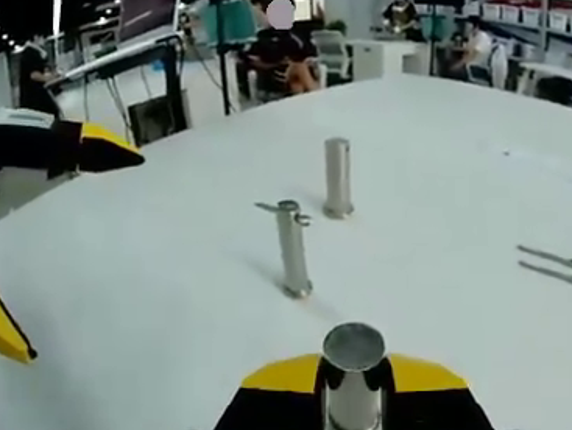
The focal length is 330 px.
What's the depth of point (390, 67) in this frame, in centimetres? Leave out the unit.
320.0
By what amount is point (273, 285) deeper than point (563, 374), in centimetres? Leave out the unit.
9.9
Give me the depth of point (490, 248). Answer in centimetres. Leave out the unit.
21.5
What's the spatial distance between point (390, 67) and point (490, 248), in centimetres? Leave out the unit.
352.7
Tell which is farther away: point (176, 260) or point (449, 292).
point (176, 260)
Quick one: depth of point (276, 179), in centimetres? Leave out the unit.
35.0
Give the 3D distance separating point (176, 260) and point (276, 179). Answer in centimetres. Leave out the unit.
14.7
